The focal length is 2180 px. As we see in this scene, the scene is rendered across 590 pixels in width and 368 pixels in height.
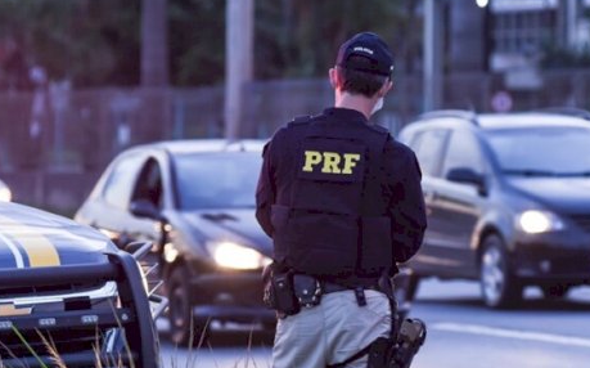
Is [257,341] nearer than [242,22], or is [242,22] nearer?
[257,341]

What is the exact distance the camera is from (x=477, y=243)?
19219 millimetres

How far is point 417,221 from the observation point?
6.88m

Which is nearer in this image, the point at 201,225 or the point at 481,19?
the point at 201,225

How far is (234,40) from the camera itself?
94.9ft

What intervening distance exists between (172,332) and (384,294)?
31.3 ft

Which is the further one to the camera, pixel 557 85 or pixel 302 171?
pixel 557 85

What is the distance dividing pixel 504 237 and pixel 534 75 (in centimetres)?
1084

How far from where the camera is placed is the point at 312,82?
33.8 meters

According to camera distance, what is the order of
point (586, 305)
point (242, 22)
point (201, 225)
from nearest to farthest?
point (201, 225), point (586, 305), point (242, 22)

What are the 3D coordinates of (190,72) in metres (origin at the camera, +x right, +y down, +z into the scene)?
(-3.58, -3.82, 75.07)

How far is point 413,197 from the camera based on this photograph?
22.5 ft

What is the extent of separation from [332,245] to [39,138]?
1453 inches

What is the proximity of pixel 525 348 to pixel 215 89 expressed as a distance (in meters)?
22.7

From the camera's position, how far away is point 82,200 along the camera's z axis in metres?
38.9

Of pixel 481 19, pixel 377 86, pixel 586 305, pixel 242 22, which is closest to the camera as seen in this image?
pixel 377 86

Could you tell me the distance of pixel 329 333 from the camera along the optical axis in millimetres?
6816

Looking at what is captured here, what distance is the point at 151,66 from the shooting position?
50916 millimetres

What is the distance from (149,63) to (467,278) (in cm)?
3201

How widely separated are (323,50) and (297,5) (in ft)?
6.36

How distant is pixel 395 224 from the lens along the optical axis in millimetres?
6883

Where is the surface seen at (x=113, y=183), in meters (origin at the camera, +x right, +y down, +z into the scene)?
(-1.50, -0.01, 18.06)

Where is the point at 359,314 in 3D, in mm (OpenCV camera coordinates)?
(201, 408, 6814)
